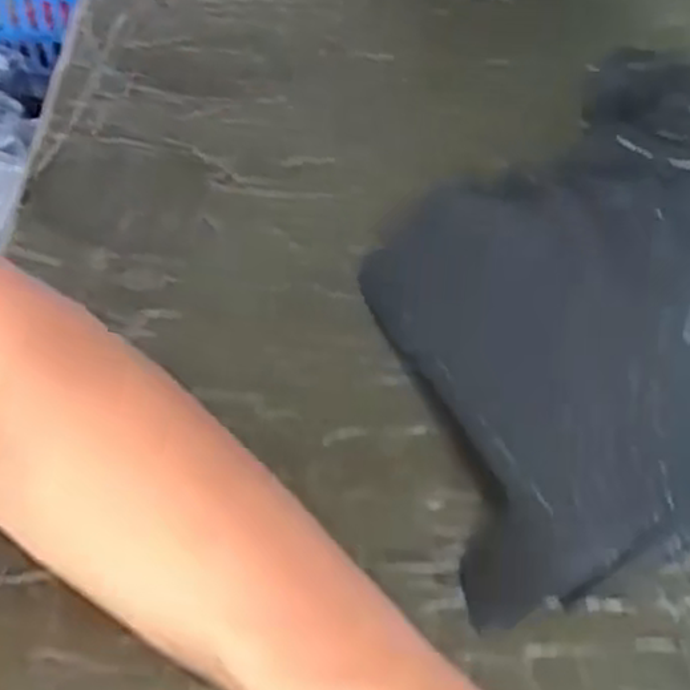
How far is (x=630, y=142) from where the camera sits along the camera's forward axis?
43.1 centimetres

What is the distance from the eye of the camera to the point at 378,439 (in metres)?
0.394

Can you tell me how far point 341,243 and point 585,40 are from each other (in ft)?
0.722

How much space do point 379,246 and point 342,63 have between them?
0.494ft

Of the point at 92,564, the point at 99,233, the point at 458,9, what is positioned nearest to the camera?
the point at 92,564

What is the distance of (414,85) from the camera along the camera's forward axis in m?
0.527

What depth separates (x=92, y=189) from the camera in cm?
46.6

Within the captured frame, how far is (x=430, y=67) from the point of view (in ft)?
1.751

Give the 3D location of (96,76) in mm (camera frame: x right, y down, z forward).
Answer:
(-138, -151, 513)

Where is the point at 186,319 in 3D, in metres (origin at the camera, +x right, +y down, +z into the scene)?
(-0.071, -0.012, 0.422)

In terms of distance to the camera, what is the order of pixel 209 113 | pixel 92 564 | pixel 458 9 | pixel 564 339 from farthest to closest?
1. pixel 458 9
2. pixel 209 113
3. pixel 564 339
4. pixel 92 564

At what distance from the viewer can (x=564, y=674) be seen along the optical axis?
342 millimetres

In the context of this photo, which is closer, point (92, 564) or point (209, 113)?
point (92, 564)

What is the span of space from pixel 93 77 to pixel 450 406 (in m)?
0.281

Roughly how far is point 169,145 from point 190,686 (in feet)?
0.908

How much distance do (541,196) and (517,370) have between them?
0.289 feet

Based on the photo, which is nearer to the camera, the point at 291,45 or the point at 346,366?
the point at 346,366

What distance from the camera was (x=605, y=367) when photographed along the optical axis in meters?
0.379

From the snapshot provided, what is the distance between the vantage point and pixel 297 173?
479 millimetres

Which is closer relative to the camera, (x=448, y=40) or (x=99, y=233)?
(x=99, y=233)

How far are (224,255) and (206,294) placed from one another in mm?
26

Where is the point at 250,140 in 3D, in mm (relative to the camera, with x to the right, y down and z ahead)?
(-51, -112, 494)

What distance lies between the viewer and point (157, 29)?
54.3cm
